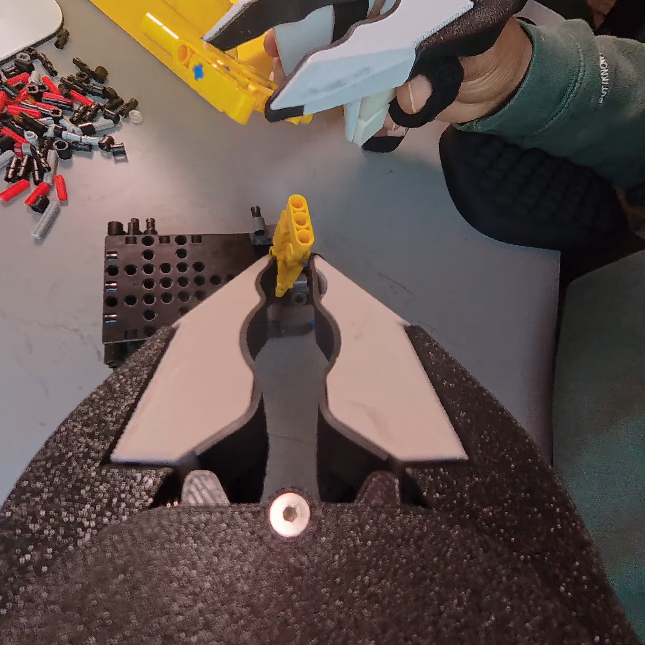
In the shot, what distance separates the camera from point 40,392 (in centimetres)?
15.6

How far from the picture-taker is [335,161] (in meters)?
0.26

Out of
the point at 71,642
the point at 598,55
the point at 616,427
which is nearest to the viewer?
the point at 71,642

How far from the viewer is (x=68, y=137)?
0.629 ft

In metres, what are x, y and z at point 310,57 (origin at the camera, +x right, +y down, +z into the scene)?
(-0.005, -0.102, 0.125)

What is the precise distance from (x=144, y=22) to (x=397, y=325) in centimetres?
13.2

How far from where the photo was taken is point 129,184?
7.88 inches

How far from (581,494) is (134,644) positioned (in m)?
0.23

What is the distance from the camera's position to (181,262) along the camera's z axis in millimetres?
166

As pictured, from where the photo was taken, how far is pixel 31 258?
17.1 centimetres

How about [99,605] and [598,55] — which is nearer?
[99,605]

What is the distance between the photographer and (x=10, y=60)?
0.20 metres

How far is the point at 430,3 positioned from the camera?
0.459ft

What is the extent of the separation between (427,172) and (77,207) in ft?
0.84

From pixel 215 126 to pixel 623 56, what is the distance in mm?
289

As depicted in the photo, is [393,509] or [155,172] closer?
[393,509]

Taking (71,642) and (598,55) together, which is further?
(598,55)

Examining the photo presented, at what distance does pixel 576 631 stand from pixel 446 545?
1.5 centimetres

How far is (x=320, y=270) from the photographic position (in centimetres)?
12.3

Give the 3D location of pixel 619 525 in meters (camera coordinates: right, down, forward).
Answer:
(0.141, 0.095, 0.184)

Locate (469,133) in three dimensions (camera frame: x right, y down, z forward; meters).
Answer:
(0.122, -0.160, 0.287)

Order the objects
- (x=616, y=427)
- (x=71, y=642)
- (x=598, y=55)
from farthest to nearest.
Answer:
(x=598, y=55) > (x=616, y=427) > (x=71, y=642)
